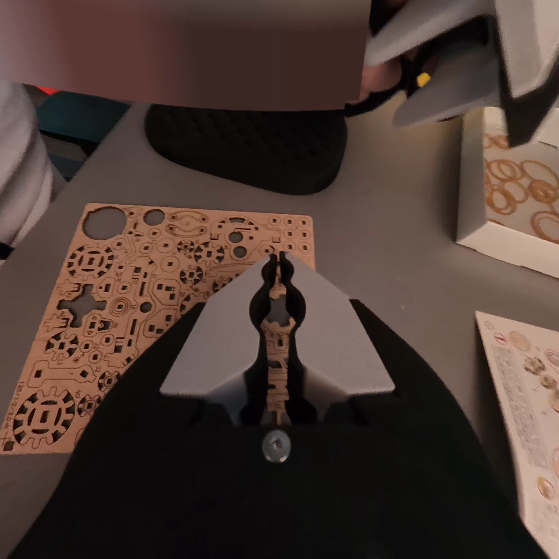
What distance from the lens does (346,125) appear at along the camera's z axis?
24.5 centimetres

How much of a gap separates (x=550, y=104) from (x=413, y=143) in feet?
0.73

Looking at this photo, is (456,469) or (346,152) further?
(346,152)

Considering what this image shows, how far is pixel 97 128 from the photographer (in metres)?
0.37

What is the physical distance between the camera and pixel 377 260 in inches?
7.97

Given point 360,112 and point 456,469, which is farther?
point 360,112

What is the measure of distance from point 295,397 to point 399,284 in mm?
119

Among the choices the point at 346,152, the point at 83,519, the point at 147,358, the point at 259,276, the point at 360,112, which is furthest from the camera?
the point at 346,152

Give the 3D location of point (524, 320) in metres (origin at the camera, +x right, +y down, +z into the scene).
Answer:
(0.194, 0.033, 0.193)

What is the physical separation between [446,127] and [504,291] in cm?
19.9

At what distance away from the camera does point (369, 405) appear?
2.42 inches

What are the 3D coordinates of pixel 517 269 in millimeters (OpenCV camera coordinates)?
(208, -9, 212)

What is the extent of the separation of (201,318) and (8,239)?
0.20 metres

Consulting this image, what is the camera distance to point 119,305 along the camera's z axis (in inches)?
6.59

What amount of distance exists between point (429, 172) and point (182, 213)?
24.4 centimetres

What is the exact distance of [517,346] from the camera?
0.18m

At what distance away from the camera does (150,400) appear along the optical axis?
0.207 feet

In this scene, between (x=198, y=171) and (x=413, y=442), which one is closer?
(x=413, y=442)

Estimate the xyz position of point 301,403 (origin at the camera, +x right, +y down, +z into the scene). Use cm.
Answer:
(1.4, 7.8, 15.6)

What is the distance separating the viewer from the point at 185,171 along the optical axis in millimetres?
218

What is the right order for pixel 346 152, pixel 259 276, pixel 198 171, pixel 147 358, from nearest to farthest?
pixel 147 358, pixel 259 276, pixel 198 171, pixel 346 152

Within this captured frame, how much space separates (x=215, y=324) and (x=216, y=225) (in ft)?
0.43

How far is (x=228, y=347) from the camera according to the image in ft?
0.25
